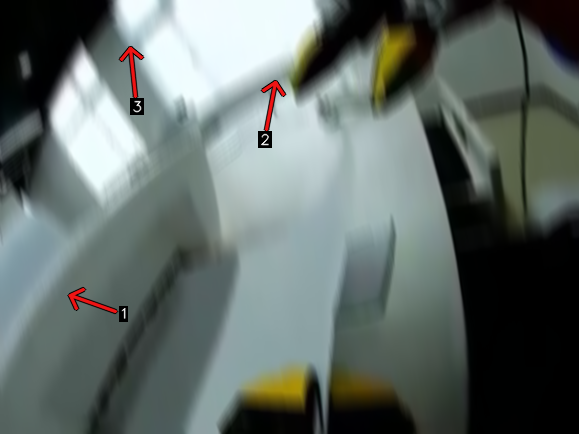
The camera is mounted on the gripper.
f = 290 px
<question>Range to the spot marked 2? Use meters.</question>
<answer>2.34 m.</answer>
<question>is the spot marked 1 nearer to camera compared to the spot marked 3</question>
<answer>Yep.</answer>
